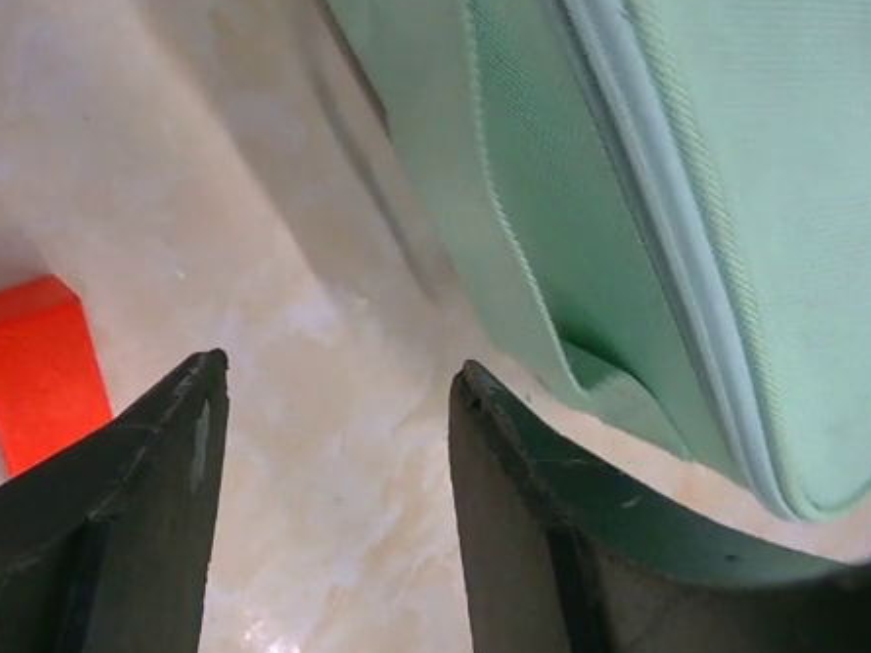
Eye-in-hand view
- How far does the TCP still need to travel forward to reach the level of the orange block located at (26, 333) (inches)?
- approximately 1.0 in
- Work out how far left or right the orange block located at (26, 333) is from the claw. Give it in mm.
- left by 65 mm
